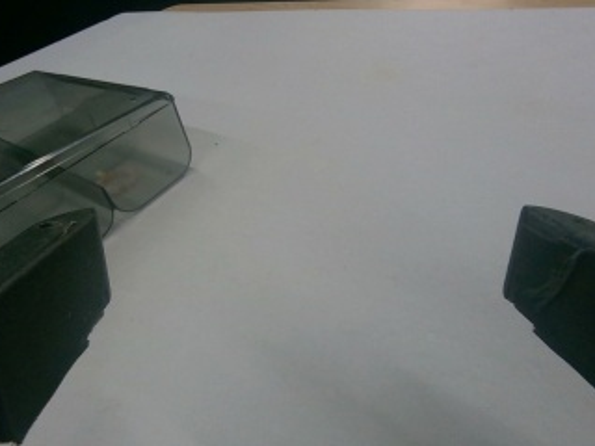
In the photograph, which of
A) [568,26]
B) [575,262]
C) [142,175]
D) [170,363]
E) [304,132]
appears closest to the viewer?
[575,262]

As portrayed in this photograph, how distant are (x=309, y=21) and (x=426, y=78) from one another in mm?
199

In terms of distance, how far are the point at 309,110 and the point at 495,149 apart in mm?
122

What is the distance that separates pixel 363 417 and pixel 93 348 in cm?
11.1

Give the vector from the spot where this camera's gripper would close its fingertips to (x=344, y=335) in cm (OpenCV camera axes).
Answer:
(1.4, 3.3, 3.6)

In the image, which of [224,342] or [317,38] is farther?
[317,38]

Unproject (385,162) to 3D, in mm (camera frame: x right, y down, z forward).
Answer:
(48, -33, 221)

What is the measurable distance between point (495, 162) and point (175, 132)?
17.3 centimetres

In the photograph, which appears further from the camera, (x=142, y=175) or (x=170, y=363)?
(x=142, y=175)

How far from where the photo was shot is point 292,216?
20.2cm

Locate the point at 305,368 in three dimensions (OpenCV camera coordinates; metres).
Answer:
(0.003, 0.051, 0.141)

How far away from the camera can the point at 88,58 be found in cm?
48.8

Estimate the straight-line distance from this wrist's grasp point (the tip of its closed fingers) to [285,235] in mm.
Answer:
81

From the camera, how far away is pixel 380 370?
0.449 feet

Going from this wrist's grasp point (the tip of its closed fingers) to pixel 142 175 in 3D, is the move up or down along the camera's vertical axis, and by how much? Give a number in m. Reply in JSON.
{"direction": "up", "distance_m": 0.035}

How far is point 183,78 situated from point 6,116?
0.489 feet

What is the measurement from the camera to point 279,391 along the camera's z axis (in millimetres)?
137

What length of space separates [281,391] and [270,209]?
0.319ft

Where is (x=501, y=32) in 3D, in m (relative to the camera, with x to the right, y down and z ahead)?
(0.157, -0.148, 0.320)

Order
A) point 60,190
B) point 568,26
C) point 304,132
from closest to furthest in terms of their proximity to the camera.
point 60,190, point 304,132, point 568,26

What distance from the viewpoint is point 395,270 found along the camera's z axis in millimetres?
167

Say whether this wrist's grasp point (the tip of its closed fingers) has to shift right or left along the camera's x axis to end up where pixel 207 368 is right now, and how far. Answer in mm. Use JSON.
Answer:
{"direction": "left", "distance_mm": 36}

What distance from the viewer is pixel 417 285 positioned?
159 mm

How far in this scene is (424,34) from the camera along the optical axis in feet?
1.128

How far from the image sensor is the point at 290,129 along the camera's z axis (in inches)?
10.44

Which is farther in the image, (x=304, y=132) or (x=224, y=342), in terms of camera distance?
(x=304, y=132)

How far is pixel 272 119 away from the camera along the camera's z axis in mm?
280
